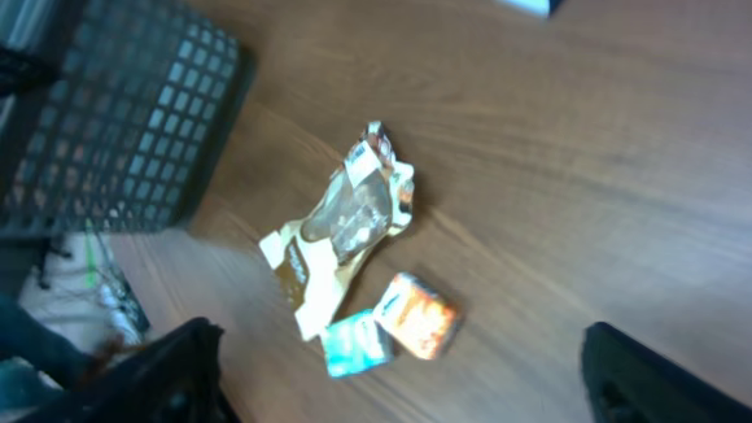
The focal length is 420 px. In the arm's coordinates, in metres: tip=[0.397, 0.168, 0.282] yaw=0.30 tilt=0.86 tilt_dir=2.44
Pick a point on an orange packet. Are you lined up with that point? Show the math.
Orange packet: at (422, 313)
Going straight down, the gripper lands at: (607, 315)
Gap right in the image ≈ -0.157 m
Gap up in the image ≈ -0.002 m
Image right, in the arm's axes = (cos(yaw), sin(yaw)) = (cos(0.30), sin(0.30)) = (0.955, 0.296)
Image up, in the arm's axes = (-sin(yaw), cos(yaw)) = (-0.296, 0.955)
Move = gap right · image right + gap up · image up = -0.157 · (0.955, 0.296) + (-0.002) · (-0.296, 0.955) = (-0.149, -0.048) m
New position = tip + move = (0.397, 0.168) + (-0.149, -0.048) = (0.248, 0.120) m
Length of the move = √((-0.149)² + (-0.048)²) = 0.157 m
Lined up (within 0.02 m)? 0.157 ≥ 0.02, so no
